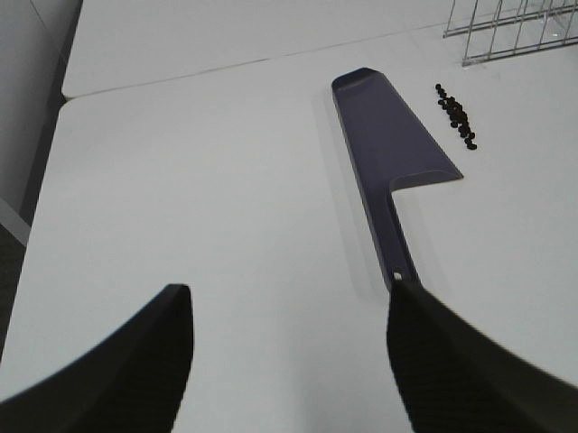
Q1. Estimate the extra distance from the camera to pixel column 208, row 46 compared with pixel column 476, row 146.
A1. 18.7 centimetres

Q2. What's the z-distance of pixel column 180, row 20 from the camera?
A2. 75.6 centimetres

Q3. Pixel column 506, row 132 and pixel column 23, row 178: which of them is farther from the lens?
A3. pixel column 23, row 178

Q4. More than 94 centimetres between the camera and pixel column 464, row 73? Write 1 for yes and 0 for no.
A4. 0

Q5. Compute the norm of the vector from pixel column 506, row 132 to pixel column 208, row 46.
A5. 44.7 centimetres

